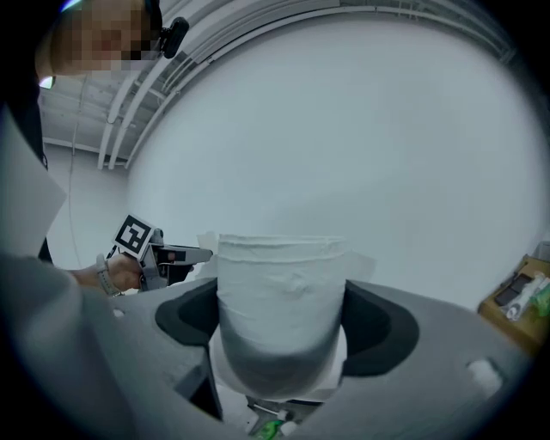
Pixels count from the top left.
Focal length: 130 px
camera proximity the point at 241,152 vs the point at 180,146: the point at 241,152
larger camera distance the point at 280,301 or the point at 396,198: the point at 396,198
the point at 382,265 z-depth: 30.7 centimeters
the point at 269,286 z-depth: 6.1 centimeters
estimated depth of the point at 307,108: 39.5 centimeters
